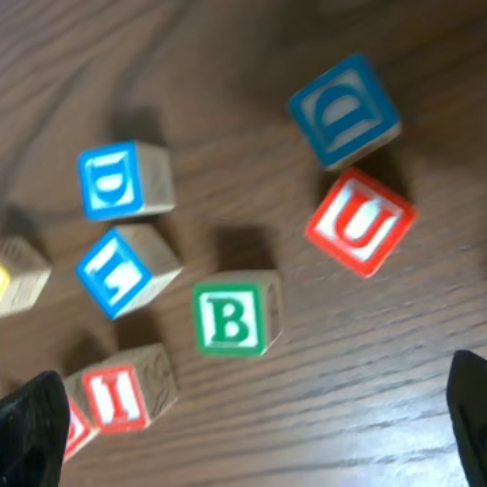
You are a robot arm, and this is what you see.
Prompt: Give me the in-plane correction for aiming the gripper at the red-framed cube at [364, 217].
A. right: 43 mm; up: 13 mm
B. left: 43 mm; up: 13 mm
Response: A

Prompt: How long is a straight line from the fingertips to the yellow-faced cube at [3, 272]?
A. 174 mm
B. 255 mm
C. 118 mm
D. 80 mm
Response: A

Prompt: Could you estimate how far the green-framed cube at [238, 296] is from the fingertips of the gripper?
A. 83 mm
B. 625 mm
C. 319 mm
D. 163 mm
Response: A

Prompt: how far forward along the tool axis is the red-framed cube at [364, 217] relative to the finger tips
A. 38 mm
B. 76 mm
Response: B

